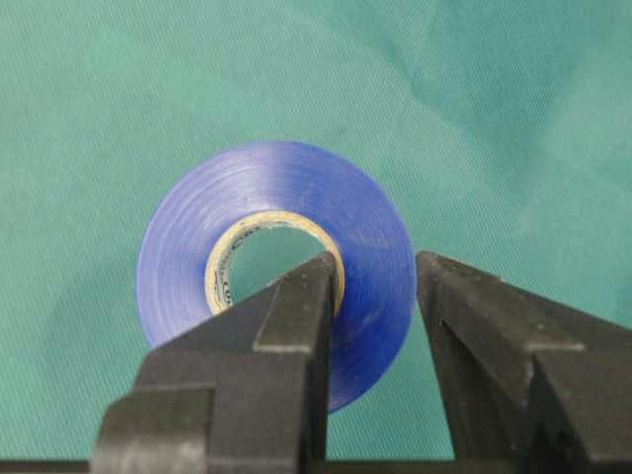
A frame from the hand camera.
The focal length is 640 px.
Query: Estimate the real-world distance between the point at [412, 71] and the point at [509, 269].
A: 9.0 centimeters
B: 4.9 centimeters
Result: A: 9.0 centimeters
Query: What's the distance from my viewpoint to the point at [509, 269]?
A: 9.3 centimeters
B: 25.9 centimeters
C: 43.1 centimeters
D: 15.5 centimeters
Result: B: 25.9 centimeters
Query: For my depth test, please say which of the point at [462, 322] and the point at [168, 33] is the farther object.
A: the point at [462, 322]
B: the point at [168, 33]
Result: B: the point at [168, 33]
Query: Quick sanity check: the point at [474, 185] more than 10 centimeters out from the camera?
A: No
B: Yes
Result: B: Yes
